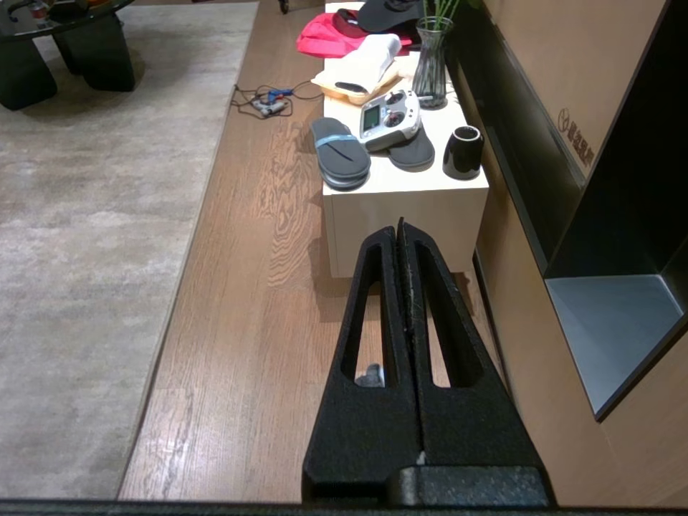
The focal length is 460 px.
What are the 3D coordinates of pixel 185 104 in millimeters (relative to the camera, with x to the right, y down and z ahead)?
(-737, -709, 2124)

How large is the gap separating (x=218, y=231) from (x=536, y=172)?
1.04 metres

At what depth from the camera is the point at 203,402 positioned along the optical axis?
1.16m

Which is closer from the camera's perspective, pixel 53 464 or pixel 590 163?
pixel 590 163

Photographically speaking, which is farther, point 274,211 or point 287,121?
point 287,121

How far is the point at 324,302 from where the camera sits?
1.36m

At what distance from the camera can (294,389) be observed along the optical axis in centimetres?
117.8

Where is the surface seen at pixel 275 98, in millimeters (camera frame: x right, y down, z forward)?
(-324, -739, 2128)

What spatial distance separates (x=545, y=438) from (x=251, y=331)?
787 mm

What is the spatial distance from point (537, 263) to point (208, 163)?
1.35 m

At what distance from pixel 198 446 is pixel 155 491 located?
125mm

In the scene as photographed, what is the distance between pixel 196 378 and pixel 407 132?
826mm

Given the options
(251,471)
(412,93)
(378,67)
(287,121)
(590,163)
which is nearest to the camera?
(590,163)

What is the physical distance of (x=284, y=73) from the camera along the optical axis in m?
2.29

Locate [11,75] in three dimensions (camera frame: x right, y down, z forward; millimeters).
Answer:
(-1460, -798, 2023)

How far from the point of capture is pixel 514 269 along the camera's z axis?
108.0 centimetres

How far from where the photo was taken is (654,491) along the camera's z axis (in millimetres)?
580

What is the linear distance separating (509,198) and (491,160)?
0.15m

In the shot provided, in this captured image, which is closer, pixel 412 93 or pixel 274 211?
pixel 412 93

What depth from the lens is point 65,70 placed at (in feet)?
7.77

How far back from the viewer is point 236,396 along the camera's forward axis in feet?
3.83

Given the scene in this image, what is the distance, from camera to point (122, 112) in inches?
82.32

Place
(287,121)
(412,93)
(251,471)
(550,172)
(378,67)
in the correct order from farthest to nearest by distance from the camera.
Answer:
(287,121) → (378,67) → (412,93) → (251,471) → (550,172)
